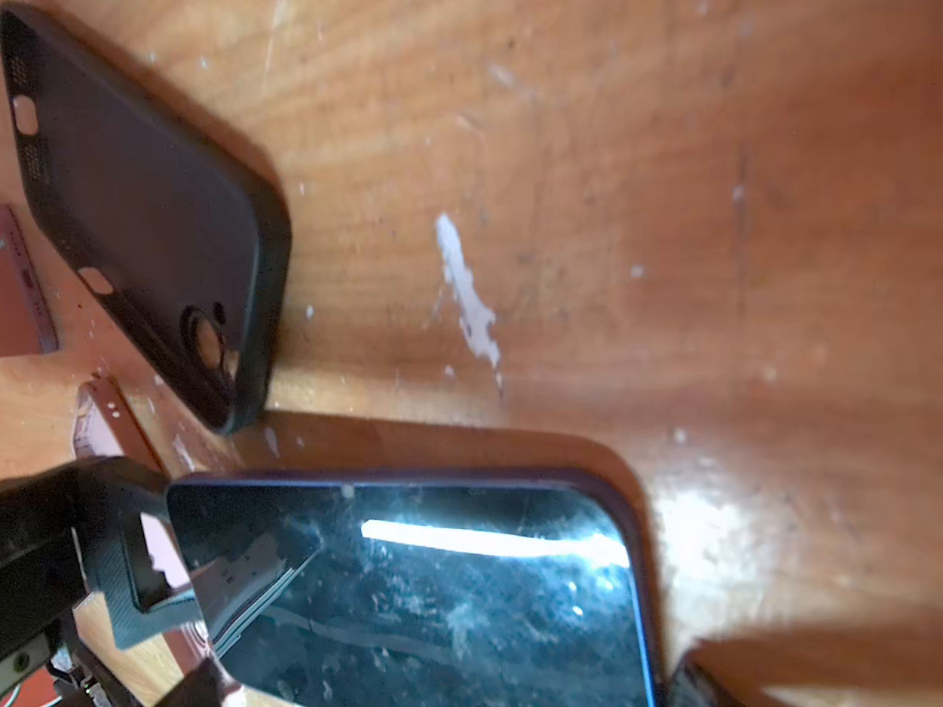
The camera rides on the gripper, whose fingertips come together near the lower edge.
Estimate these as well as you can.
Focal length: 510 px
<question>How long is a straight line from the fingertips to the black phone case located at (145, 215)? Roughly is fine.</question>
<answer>~158 mm</answer>
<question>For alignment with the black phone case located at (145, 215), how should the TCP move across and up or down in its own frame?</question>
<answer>left 93 mm, then up 64 mm</answer>
